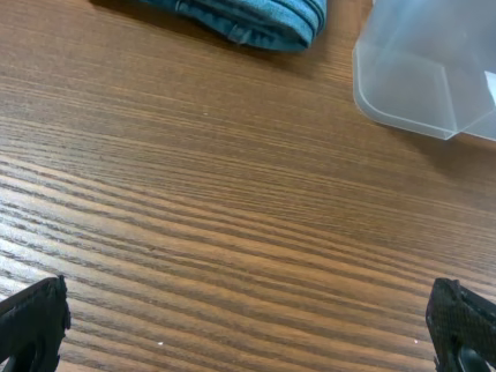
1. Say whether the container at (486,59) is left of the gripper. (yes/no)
No
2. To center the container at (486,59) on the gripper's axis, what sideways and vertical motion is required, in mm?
Right 129 millimeters, up 35 millimeters
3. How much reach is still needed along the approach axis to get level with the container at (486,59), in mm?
~137 millimeters
